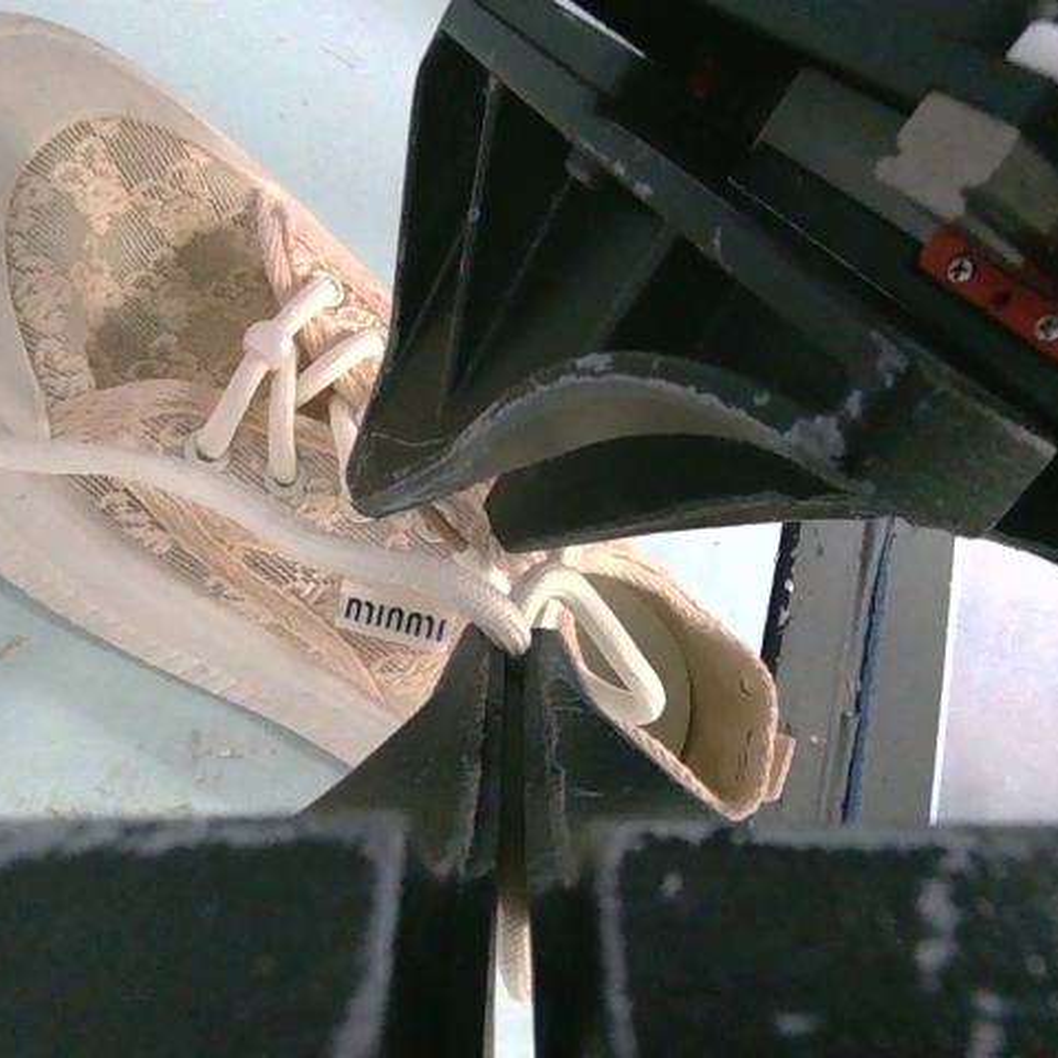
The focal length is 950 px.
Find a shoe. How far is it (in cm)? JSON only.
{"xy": [89, 318], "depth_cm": 18.1}
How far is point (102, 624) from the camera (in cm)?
20.1
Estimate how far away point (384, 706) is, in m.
0.204
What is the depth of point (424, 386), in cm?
15.0
